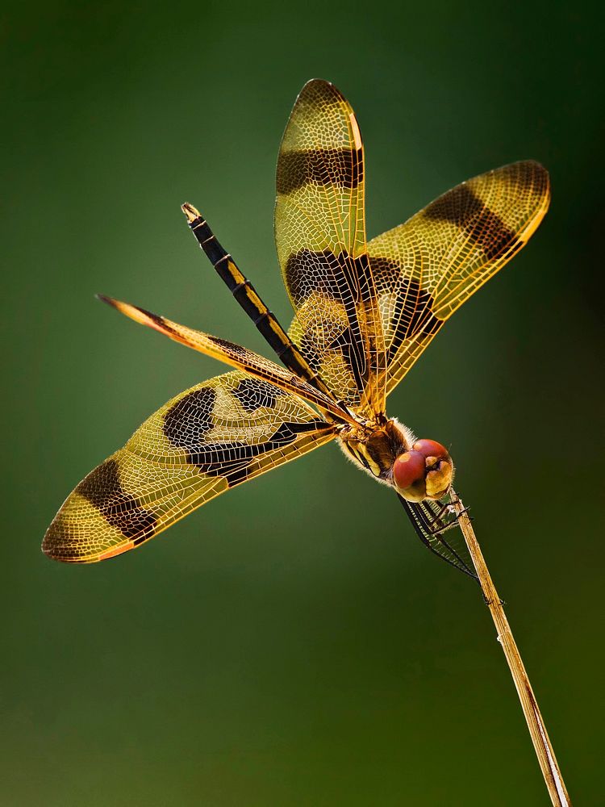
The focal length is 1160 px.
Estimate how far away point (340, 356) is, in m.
0.098
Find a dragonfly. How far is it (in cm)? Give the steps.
Location: (316, 349)
Endpoints: (102, 559), (514, 164)
Size in pixels = sqrt((514 - 102)**2 + (559 - 164)**2) = 571 px
Actual size ~ 4.8 cm
Distance = focal length * actual size / size in pixels = 1160 * 4.8 / 571 = 9.8 cm
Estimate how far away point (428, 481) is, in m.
0.085
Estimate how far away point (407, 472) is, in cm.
8.5
